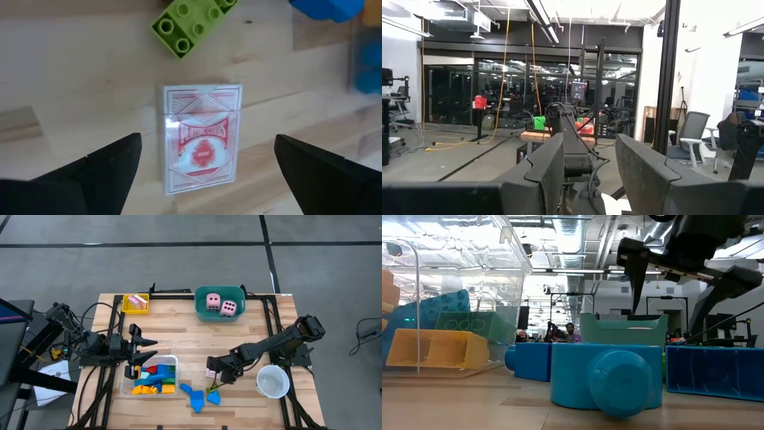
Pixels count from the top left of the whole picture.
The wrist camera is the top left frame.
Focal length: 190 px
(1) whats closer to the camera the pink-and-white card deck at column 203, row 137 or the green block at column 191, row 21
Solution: The green block.
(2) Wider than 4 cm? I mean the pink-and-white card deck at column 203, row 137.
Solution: Yes.
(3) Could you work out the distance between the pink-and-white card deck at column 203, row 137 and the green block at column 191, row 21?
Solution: 9.9 cm.
